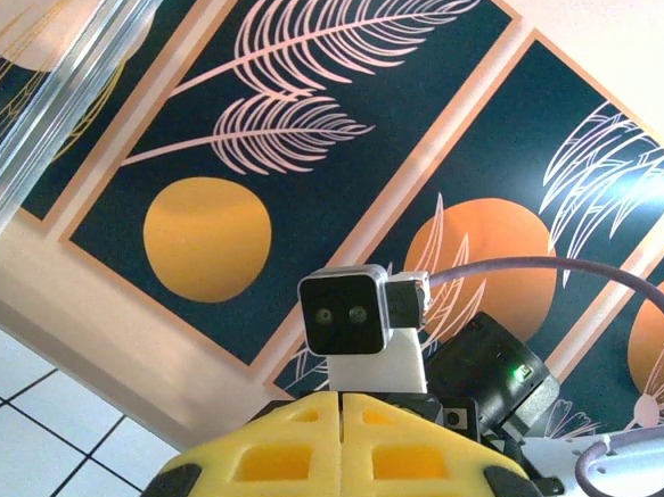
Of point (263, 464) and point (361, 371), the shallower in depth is point (263, 464).
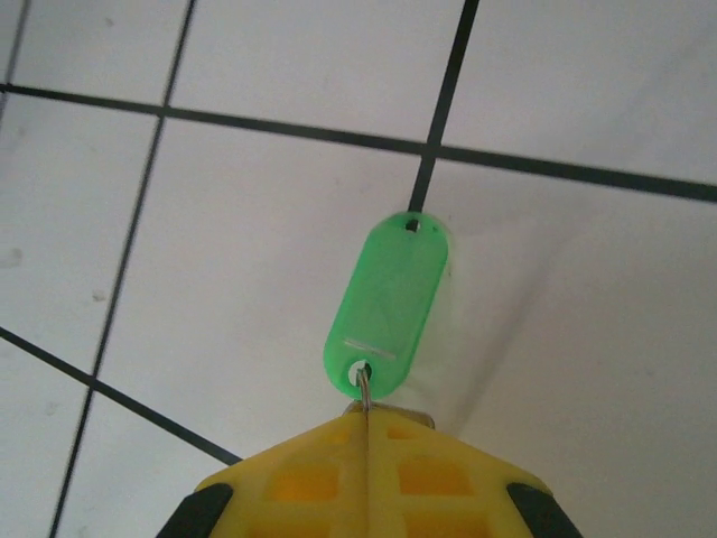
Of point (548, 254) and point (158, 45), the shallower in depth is point (548, 254).
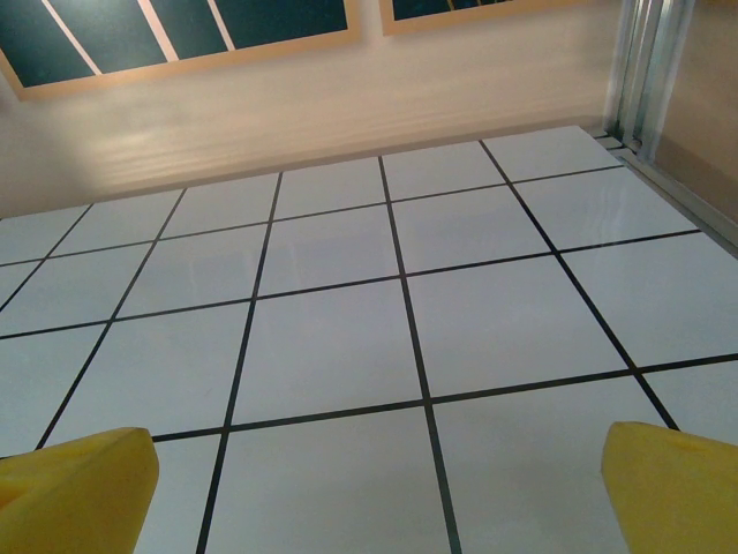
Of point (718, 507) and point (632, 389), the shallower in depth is point (718, 507).
